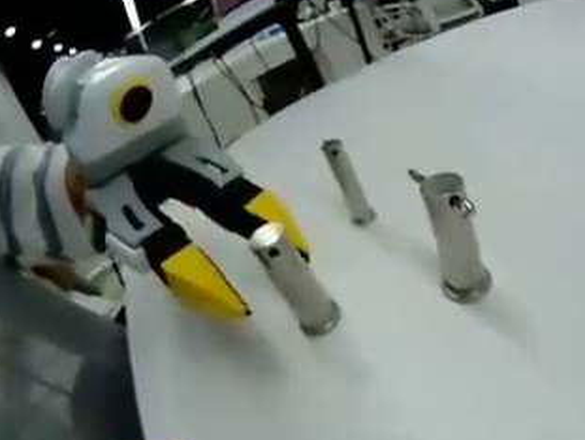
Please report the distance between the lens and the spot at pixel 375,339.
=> Looks like 193 millimetres.
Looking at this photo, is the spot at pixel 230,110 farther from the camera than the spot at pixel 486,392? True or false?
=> true
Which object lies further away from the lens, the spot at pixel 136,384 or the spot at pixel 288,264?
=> That would be the spot at pixel 136,384.
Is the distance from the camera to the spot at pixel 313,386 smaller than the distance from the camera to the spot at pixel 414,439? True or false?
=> false
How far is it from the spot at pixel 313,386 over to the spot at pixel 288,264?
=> Close to 63 millimetres.
